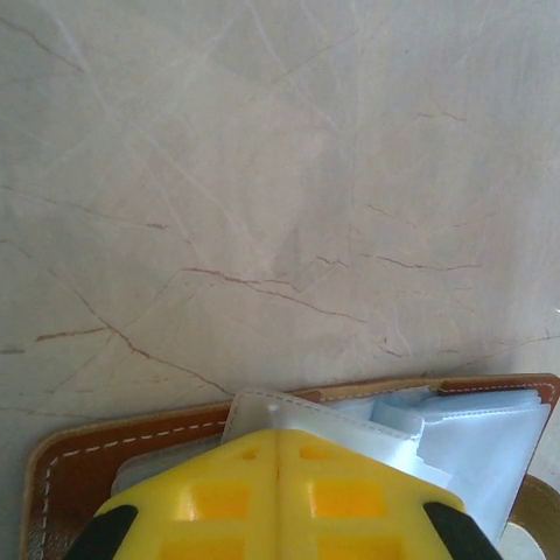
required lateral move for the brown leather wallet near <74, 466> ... Left
